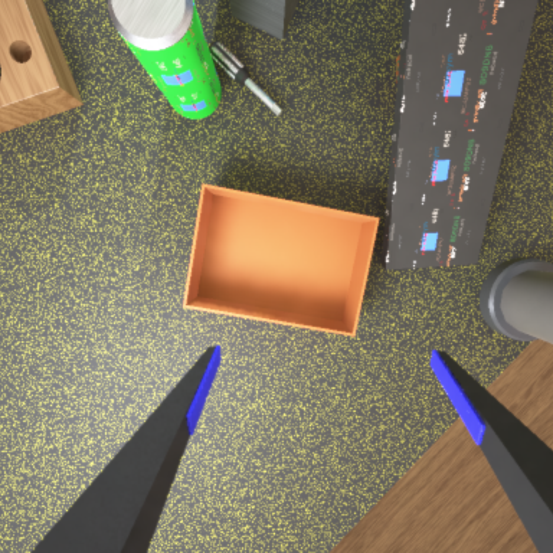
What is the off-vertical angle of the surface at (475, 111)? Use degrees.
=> 69°.
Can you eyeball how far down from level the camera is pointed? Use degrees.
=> 84°.
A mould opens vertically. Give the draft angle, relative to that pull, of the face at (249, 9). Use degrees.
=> 0°.
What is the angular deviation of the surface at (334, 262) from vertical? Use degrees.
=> 90°.
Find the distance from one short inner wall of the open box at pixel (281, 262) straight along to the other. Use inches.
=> 6 in.
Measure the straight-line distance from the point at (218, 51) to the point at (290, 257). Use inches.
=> 8 in.
